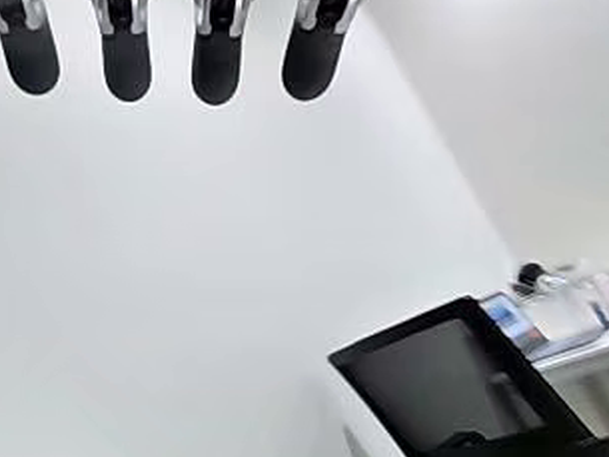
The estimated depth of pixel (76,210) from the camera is 1084 mm.
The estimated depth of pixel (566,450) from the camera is 1156 mm.
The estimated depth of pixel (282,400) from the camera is 1282 mm.
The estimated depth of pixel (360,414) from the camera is 1438 mm.
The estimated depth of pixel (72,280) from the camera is 1020 mm.
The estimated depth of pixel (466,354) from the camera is 1192 mm.
